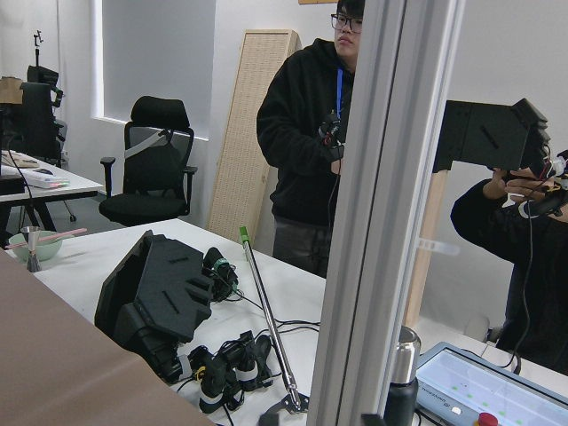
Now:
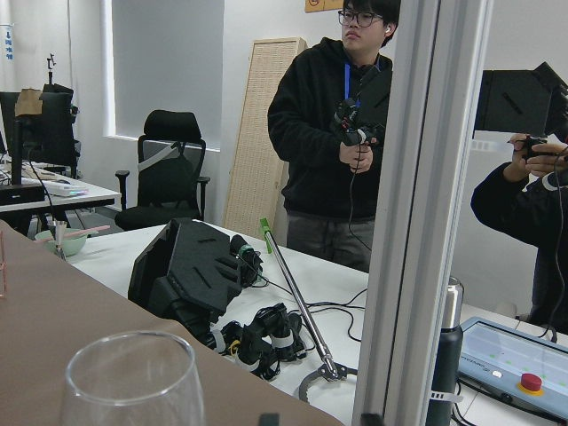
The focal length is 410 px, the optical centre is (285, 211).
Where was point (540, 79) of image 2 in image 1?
[518, 115]
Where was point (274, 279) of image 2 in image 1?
[248, 292]
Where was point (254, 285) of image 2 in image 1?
[228, 298]
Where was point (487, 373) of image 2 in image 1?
[447, 409]
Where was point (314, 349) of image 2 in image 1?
[280, 376]
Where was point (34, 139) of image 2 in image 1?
[14, 129]
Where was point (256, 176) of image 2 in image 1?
[243, 169]
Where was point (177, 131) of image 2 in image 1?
[165, 119]
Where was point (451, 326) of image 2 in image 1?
[406, 381]
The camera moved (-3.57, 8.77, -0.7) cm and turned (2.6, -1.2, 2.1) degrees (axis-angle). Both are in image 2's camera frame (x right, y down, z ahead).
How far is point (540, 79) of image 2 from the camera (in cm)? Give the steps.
In image 1: (518, 115)
Lens distortion: small
Without the rotation = (518, 115) rotated by (-2.6, 1.2, -2.1) degrees = (524, 125)
Shift in y = 125 − 79 = 46 px
Pixels from centre = 125 − 211 = -86 px
Depth = (focal length × move down − pixels from centre × move ahead) / shift = (410 × 8.77 − (-86) × (-0.7)) / 46 = (3595.7 − 60.2) / 46 = 3535.5 / 46 = 76.9 cm
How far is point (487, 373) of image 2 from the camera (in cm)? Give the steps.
In image 1: (447, 409)
Lens distortion: small
Without the rotation = (447, 409) rotated by (-2.6, 1.2, -2.1) degrees = (469, 428)
Shift in y = 428 − 373 = 55 px
Pixels from centre = 428 − 211 = 217 px
Depth = (focal length × move down − pixels from centre × move ahead) / shift = (410 × 8.77 − 217 × (-0.7)) / 55 = (3595.7 − (-151.9)) / 55 = 3747.6 / 55 = 68.1 cm
